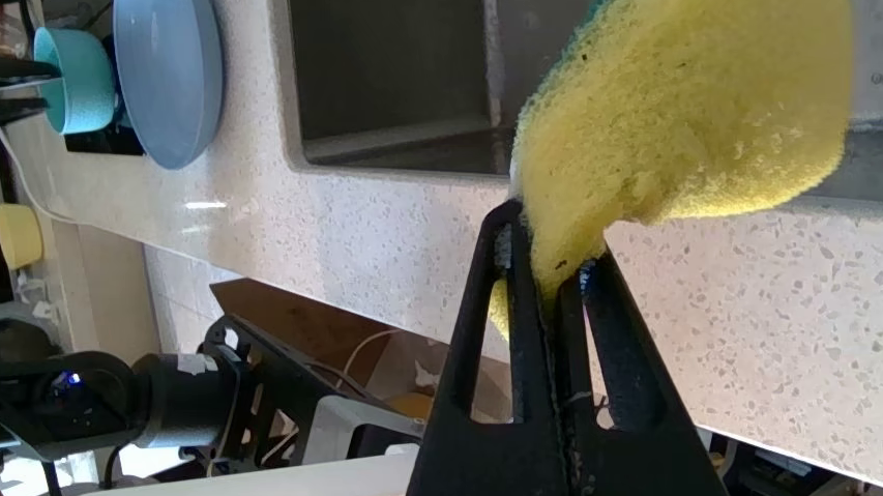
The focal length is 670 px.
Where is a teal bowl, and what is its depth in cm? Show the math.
Position in the image: (80, 96)
Opposite edges: (67, 29), (86, 132)
Size in the image = √((86 - 67)² + (132 - 29)²) = 105 px
True size ≈ 10.5 cm
Depth = focal length · true size / size in the image = 670 · 10.5 / 105 = 67.0 cm
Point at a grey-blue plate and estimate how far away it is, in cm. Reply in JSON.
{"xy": [167, 31], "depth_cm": 60.4}
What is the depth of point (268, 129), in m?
0.520
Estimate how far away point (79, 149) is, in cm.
89.4
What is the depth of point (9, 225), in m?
1.150
